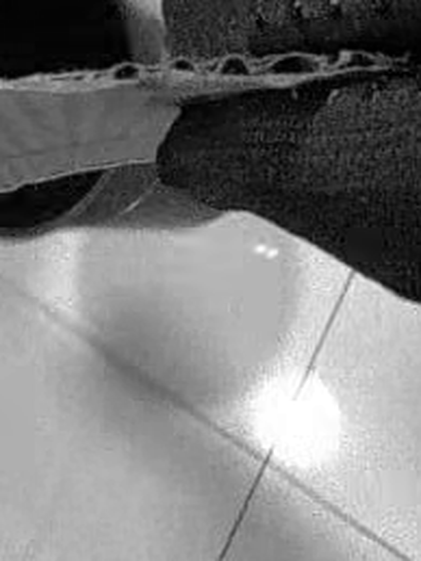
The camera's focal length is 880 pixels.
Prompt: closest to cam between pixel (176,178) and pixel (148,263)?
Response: pixel (176,178)

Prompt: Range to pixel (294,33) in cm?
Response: approx. 6.7 cm

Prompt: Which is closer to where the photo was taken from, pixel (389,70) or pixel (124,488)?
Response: pixel (389,70)

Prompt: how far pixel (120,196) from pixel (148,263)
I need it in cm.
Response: approx. 23.5 cm

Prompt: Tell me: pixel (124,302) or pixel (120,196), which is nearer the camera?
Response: pixel (120,196)

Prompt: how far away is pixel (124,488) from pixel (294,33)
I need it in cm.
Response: approx. 90.0 cm

